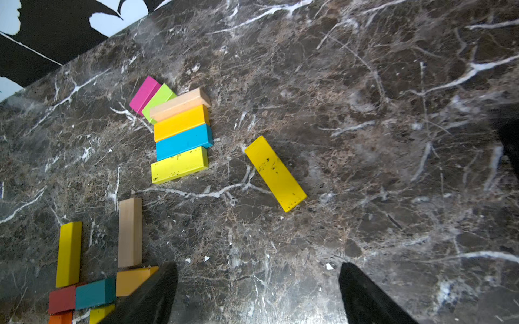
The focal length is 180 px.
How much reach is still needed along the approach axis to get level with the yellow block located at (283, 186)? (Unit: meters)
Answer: 0.119
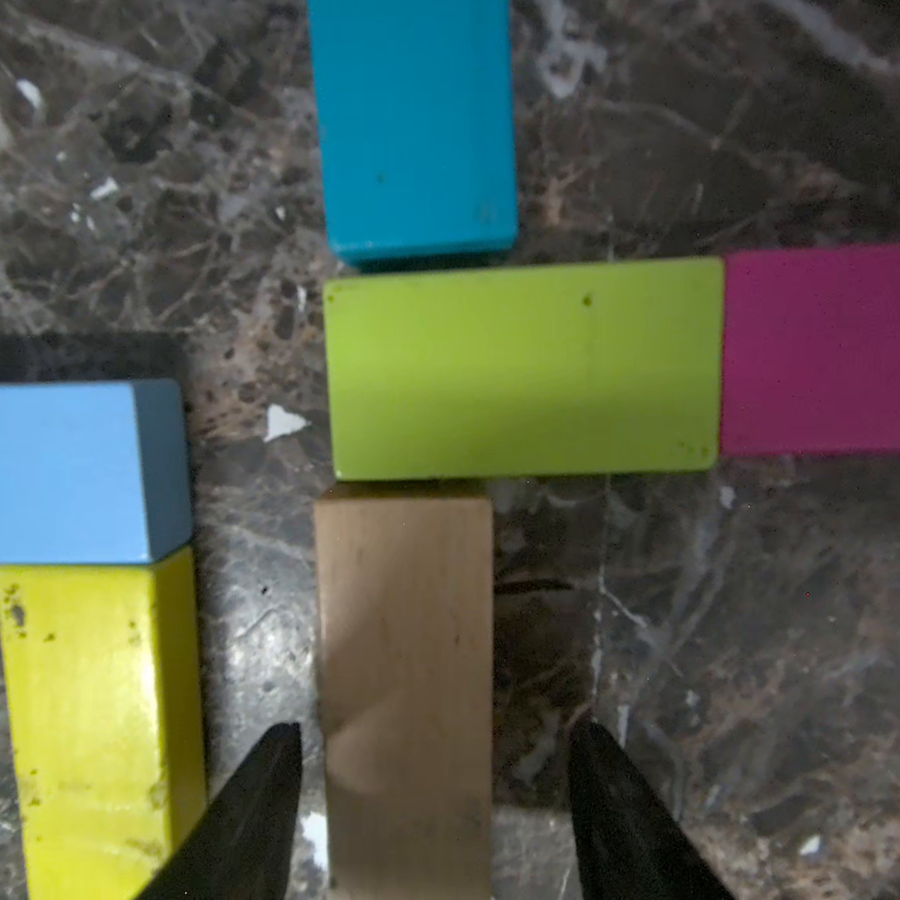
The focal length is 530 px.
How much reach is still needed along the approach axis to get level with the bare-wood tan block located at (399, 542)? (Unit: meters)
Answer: 0.008
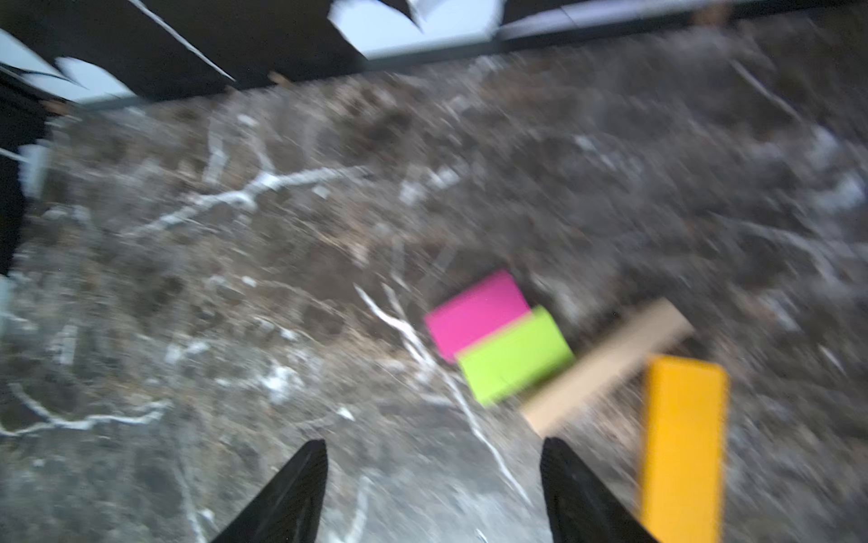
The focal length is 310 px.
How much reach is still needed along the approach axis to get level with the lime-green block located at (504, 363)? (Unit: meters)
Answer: 0.079
